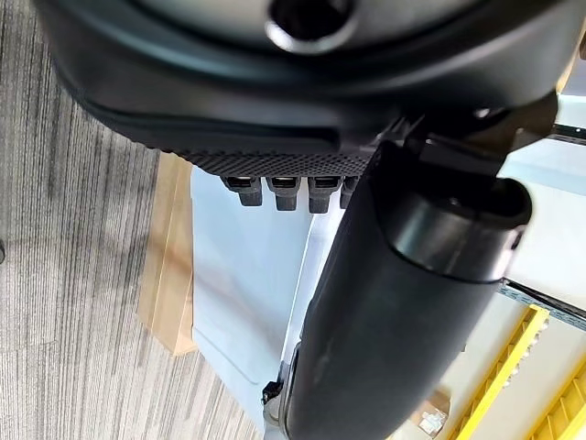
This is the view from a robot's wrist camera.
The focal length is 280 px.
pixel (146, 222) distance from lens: 0.626 m.
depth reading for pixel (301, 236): 0.328 m.
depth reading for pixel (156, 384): 0.851 m.
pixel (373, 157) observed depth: 0.062 m.
